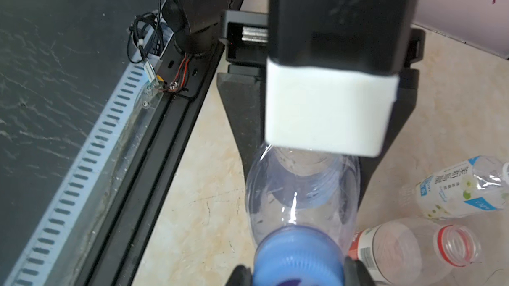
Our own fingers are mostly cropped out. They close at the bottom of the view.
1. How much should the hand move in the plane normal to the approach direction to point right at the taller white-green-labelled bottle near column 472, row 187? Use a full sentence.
To line the gripper up with the taller white-green-labelled bottle near column 472, row 187 in its own frame, it should move 20.9 cm to the right and 13.2 cm down.
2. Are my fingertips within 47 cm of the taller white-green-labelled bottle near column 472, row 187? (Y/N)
Y.
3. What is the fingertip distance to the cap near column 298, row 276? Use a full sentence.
Distance from the claw tips to the cap near column 298, row 276 is estimated at 1.3 cm.
